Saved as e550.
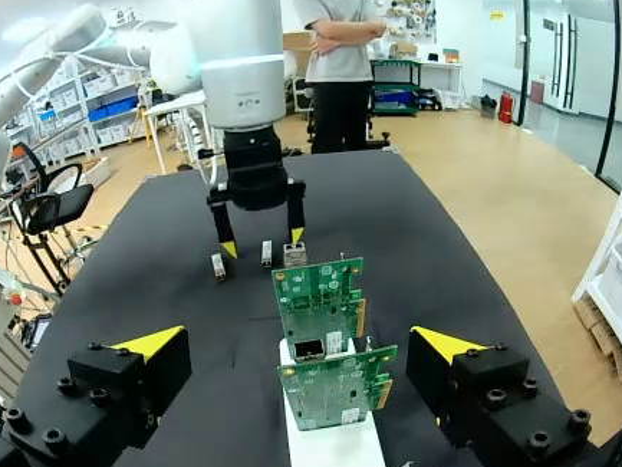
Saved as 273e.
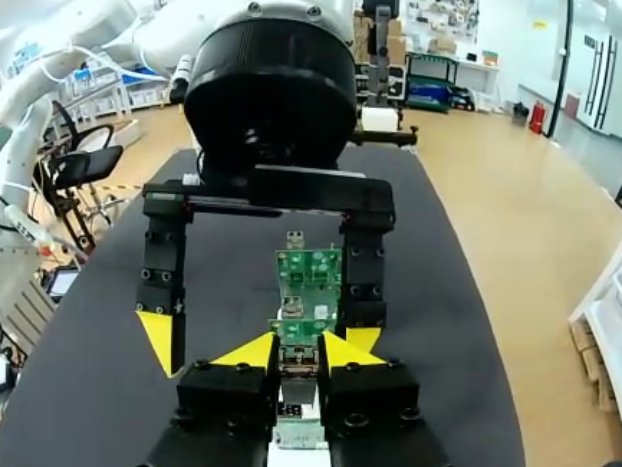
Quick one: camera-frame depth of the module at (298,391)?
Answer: Maybe 4.2 inches.
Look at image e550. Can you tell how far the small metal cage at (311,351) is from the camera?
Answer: It's roughly 10.5 inches from the lens.
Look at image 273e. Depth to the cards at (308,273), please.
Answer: It's roughly 11.4 inches from the lens.
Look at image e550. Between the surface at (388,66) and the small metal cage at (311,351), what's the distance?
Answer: approx 164.3 inches
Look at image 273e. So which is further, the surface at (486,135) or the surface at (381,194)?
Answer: The surface at (486,135) is the more distant one.
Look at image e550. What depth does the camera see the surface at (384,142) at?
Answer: 93.6 inches or so.
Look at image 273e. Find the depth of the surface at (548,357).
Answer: Estimated at 38.3 inches.
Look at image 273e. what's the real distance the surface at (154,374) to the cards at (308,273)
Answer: About 9.4 inches, straight-line.
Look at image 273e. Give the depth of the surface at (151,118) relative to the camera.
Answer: 140.3 inches, roughly.
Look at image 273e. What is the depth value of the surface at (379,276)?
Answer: Close to 6.0 inches.
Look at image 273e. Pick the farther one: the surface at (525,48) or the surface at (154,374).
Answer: Looks like the surface at (525,48).
